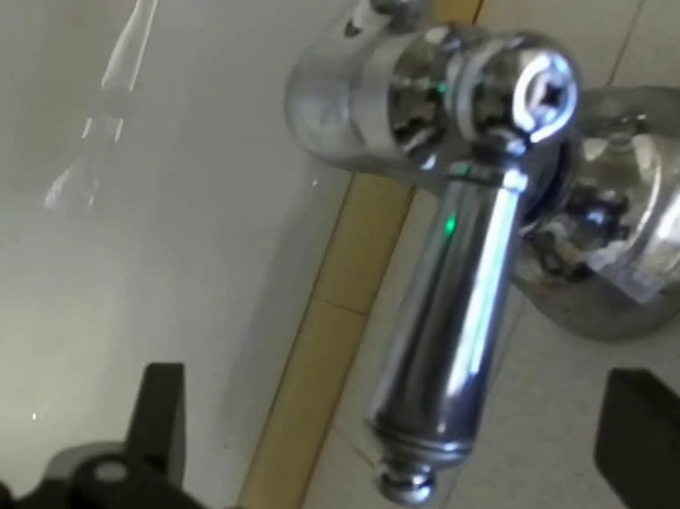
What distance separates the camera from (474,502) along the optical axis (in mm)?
268

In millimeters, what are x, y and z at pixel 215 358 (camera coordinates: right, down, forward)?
(-58, 49, 382)

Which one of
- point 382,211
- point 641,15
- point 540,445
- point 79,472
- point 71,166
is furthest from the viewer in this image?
point 71,166

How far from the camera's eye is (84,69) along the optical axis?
45.6cm

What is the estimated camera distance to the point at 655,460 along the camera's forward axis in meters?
0.145

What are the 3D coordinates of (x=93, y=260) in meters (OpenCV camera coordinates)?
(-0.146, 0.003, 0.476)

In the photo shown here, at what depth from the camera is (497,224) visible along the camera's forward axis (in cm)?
14.9

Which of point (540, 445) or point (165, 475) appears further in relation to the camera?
point (540, 445)

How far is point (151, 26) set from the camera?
1.523 feet

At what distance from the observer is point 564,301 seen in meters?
0.241

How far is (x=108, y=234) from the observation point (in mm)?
476

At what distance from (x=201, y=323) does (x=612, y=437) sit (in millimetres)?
257

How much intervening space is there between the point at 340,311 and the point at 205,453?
0.094 m

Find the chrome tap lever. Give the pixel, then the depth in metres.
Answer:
(456, 318), 0.148 metres

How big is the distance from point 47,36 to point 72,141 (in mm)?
58

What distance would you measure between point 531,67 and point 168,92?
353 millimetres

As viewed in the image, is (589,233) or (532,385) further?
(532,385)

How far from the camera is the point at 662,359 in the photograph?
8.87 inches
